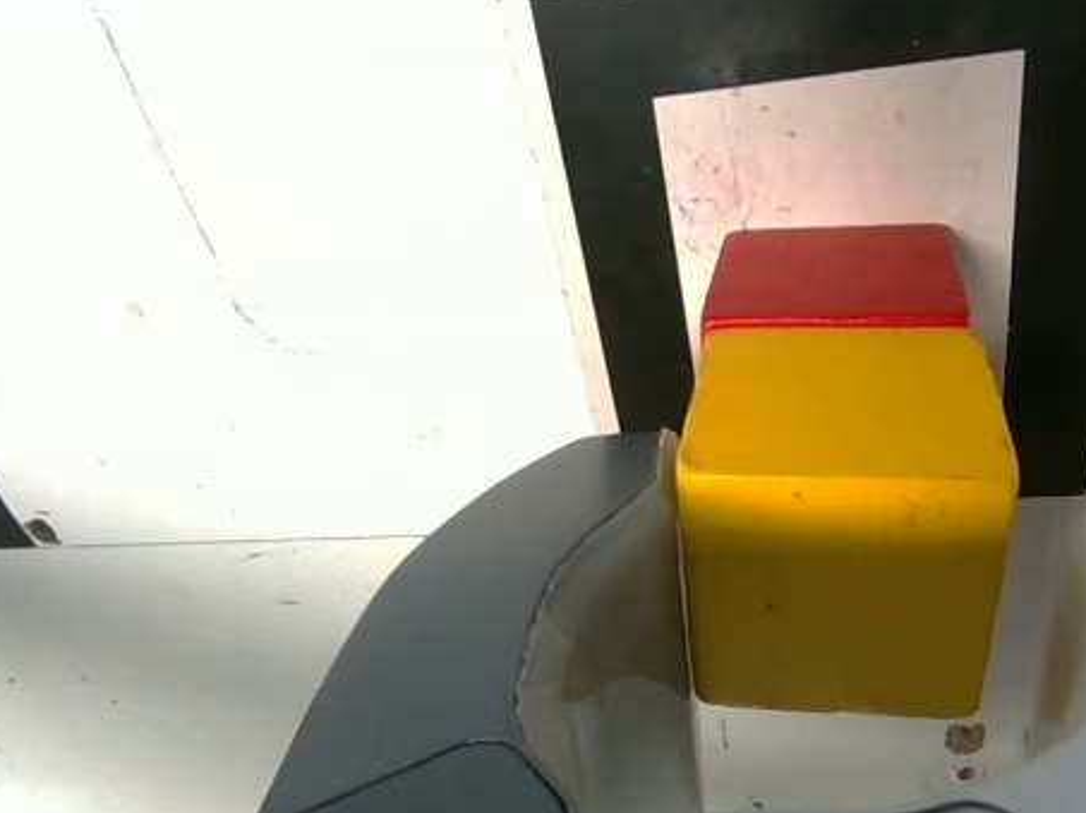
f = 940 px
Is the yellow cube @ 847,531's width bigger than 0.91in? Yes
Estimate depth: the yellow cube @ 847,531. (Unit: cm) About 10.8cm
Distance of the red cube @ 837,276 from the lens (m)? About 0.150m
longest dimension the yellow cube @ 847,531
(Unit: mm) About 53mm
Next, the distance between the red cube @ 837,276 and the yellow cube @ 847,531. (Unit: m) About 0.059m
